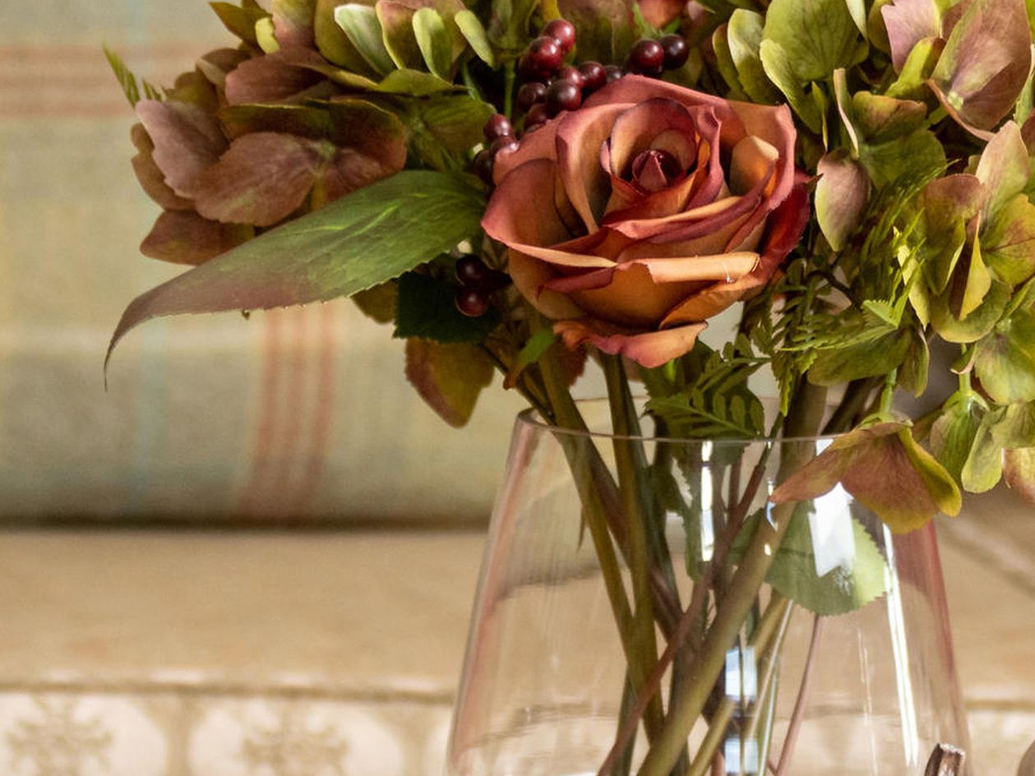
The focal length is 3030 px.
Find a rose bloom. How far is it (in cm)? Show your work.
Location: (649, 213)
Endpoints: (510, 263), (793, 163)
Size in pixels = sqrt((793 - 510)**2 + (263 - 163)**2) = 300 px
Physical size ~ 8.2 cm
Depth = focal length * physical size / size in pixels = 3030 * 8.2 / 300 = 82.8 cm
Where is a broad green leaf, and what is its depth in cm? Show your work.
Location: (325, 250)
Endpoints: (108, 344), (484, 196)
Size in pixels = sqrt((484 - 108)**2 + (344 - 196)**2) = 404 px
Physical size ~ 11.2 cm
Depth = focal length * physical size / size in pixels = 3030 * 11.2 / 404 = 84.0 cm
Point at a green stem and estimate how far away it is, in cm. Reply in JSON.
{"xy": [691, 694], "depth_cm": 89.3}
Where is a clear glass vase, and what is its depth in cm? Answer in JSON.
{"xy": [687, 709], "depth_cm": 89.3}
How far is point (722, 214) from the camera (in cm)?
80.7
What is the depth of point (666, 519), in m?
0.899
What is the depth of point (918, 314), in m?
0.828
